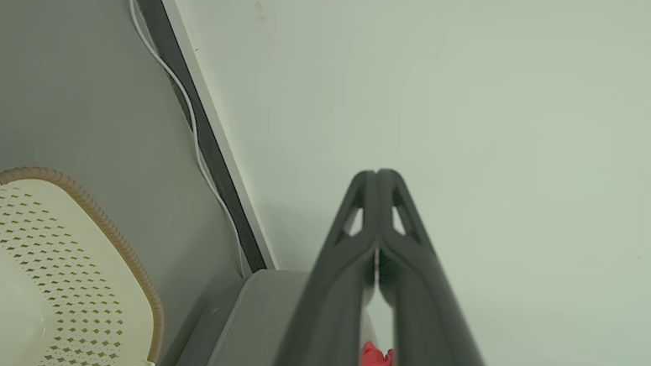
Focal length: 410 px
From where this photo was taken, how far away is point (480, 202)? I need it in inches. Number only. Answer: 19.5
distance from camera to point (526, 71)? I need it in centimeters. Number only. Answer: 38.4
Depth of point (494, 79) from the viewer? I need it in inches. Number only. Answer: 15.8
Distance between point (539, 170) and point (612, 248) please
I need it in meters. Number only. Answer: 0.148
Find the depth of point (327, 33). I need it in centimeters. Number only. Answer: 43.6
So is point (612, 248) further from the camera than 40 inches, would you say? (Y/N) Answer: N.
